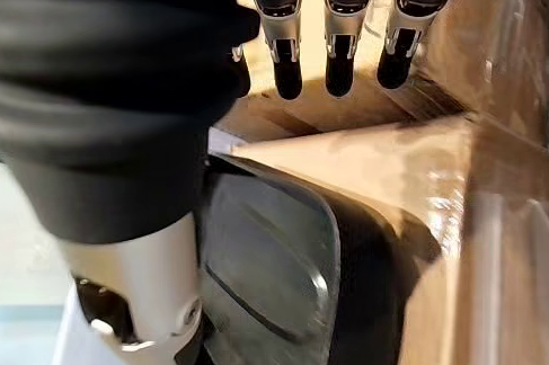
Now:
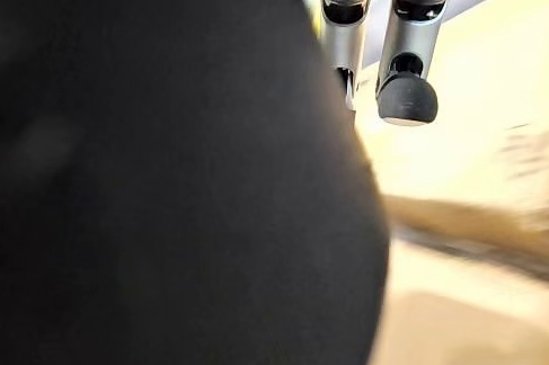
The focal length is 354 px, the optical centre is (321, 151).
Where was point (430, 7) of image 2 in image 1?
on the gripper
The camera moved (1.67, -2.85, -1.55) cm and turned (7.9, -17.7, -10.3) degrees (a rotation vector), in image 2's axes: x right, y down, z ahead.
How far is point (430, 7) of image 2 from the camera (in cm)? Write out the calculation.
Same point in image 1: it moves with the camera, so can't triangulate
Depth by eye ≈ 11.6 cm
